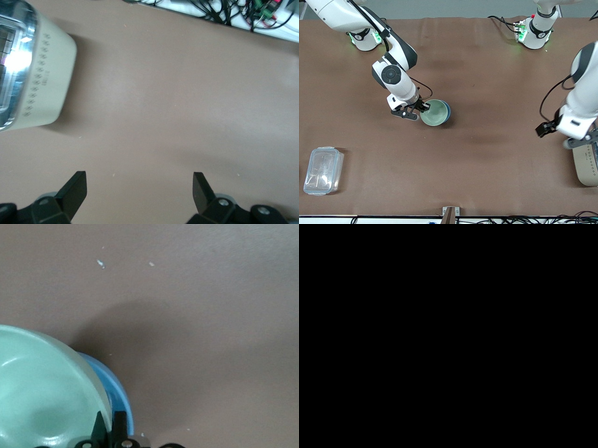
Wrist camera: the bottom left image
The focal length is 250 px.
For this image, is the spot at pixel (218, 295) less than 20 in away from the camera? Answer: yes
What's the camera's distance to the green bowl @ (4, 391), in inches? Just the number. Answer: 7.2
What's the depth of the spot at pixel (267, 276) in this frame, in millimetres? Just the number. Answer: 230
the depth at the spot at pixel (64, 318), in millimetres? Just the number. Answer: 246
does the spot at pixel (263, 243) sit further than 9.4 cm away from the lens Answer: yes
